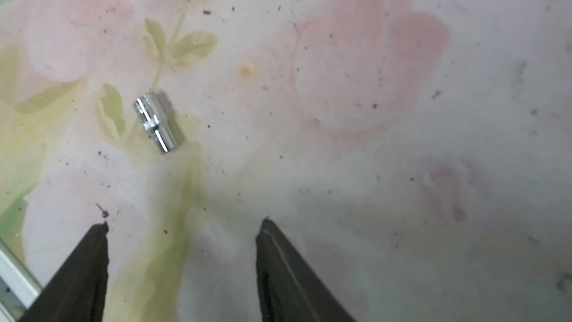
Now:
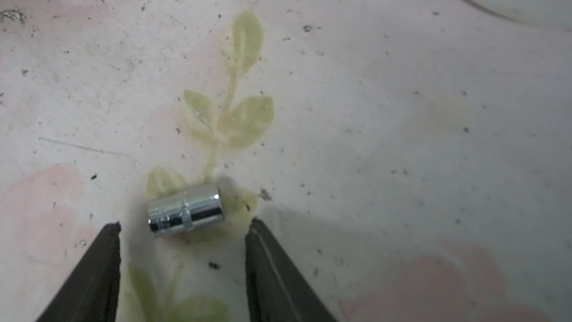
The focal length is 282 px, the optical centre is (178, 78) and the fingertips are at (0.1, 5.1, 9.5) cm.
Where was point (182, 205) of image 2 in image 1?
out of view
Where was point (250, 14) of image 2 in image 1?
out of view
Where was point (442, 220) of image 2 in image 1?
out of view
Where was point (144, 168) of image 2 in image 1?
out of view
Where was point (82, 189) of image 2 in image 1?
out of view
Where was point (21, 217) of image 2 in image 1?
out of view
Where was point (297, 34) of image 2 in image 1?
out of view
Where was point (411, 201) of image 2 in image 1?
out of view
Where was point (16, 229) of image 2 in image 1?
[62, 6]
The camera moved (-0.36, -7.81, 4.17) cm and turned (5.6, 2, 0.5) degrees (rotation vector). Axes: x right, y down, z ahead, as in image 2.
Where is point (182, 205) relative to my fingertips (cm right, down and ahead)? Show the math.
Same point in image 1: out of view, so can't triangulate
Depth by eye ≈ 10.0 cm
Right of the camera ≈ 0.1 cm
Down from the camera ≈ 4.2 cm
Offset = (right, down, depth) − fingertips = (0.1, 4.2, 10.0) − (0.1, 5.1, 9.5) = (0.0, -0.9, 0.5) cm
Between the fingers? maybe
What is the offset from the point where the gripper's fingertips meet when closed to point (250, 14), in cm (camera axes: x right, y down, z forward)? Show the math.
Same point in image 1: out of view, so can't triangulate
Depth by eye ≈ 11.9 cm
Right of the camera ≈ 3.0 cm
Down from the camera ≈ -2.5 cm
Offset = (right, down, depth) − fingertips = (3.0, -2.5, 11.9) − (0.1, 5.1, 9.5) = (2.9, -7.6, 2.4) cm
Between the fingers? no
